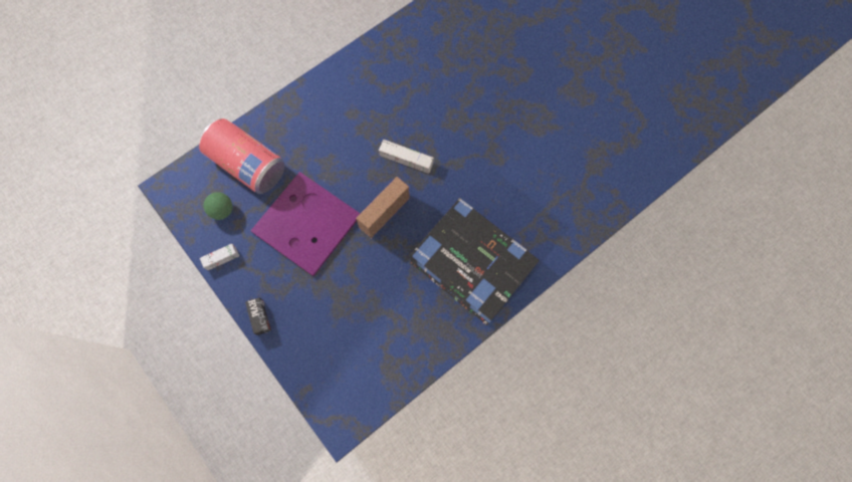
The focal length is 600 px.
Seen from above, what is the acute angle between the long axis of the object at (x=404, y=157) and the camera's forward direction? approximately 71 degrees
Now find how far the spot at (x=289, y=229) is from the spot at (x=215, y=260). approximately 120 mm
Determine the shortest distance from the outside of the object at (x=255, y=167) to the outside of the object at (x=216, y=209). approximately 30 mm
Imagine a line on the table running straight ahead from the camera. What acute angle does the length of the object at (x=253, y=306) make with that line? approximately 22 degrees
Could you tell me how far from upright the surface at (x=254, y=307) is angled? approximately 90 degrees
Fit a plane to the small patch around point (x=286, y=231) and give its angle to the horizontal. approximately 0 degrees
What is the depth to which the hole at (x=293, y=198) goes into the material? approximately 7 mm
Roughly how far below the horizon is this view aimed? approximately 74 degrees
